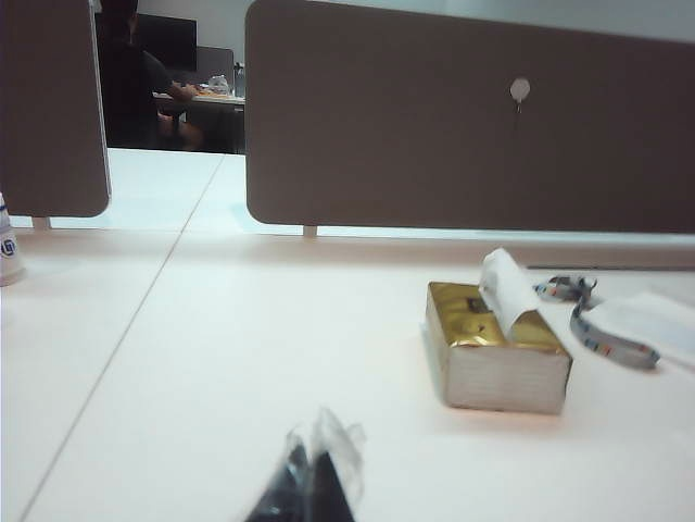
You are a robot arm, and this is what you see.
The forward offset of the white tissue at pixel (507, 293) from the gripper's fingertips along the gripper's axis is 29 cm.
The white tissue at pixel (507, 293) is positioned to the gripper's right.
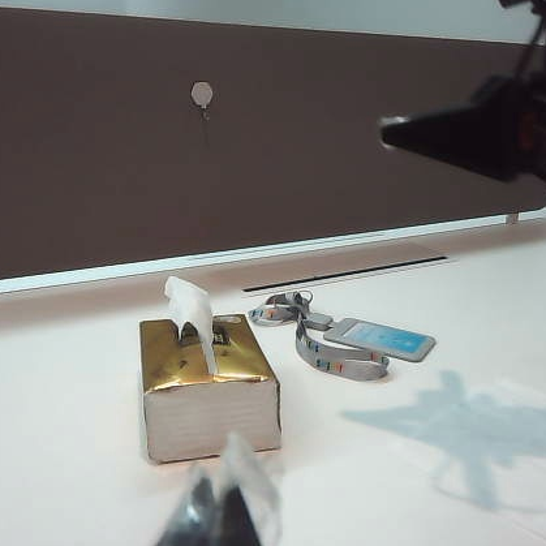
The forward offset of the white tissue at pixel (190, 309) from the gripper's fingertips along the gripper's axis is 32 cm.
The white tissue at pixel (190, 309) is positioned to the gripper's left.
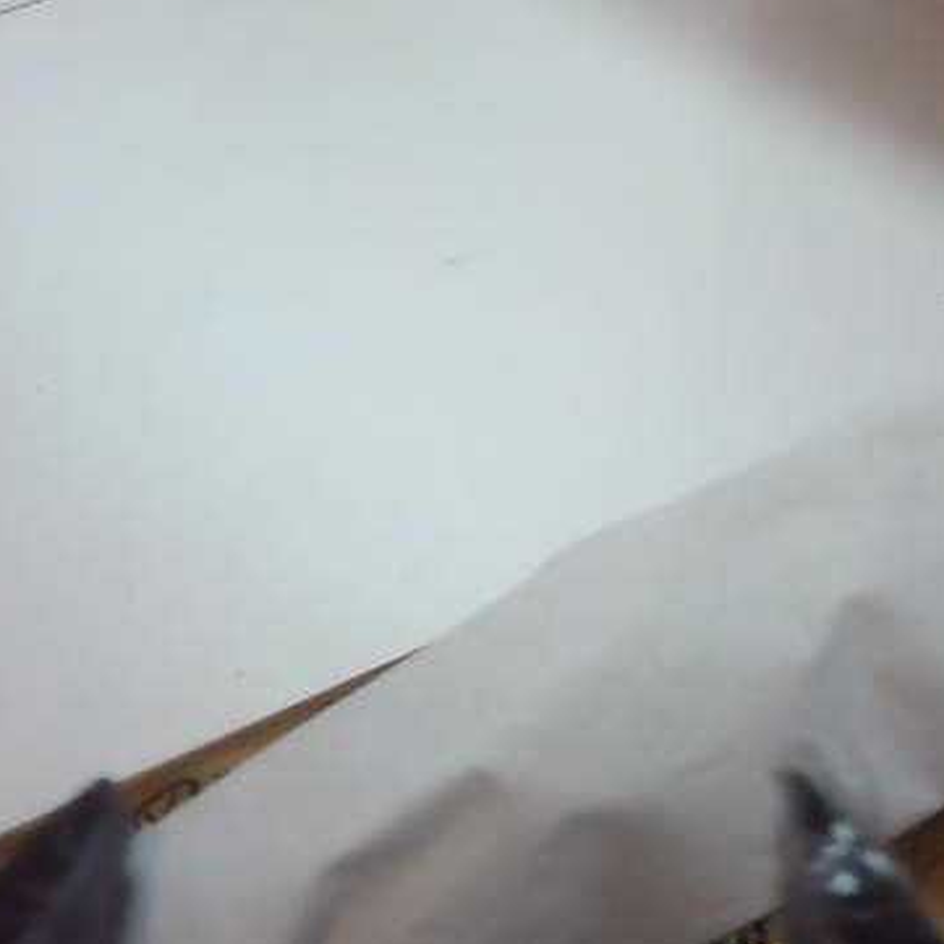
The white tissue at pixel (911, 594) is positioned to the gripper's right.
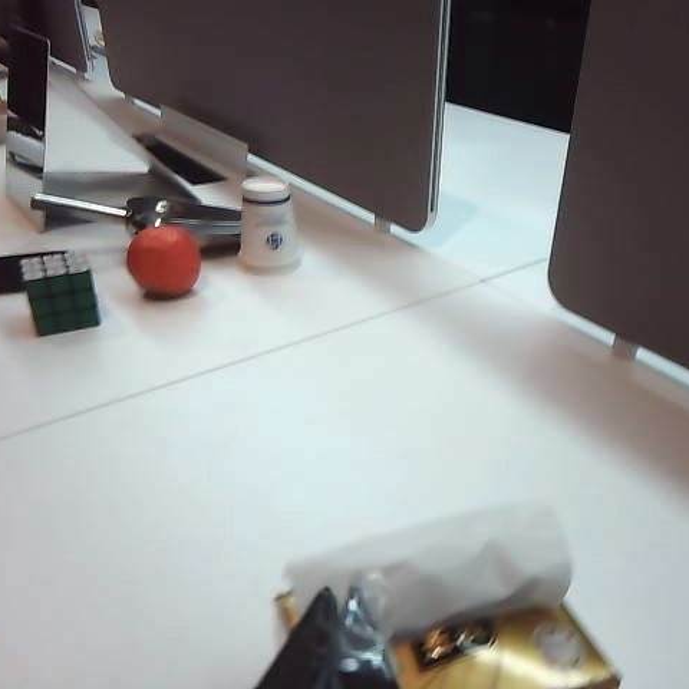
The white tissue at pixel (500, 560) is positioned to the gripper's right.
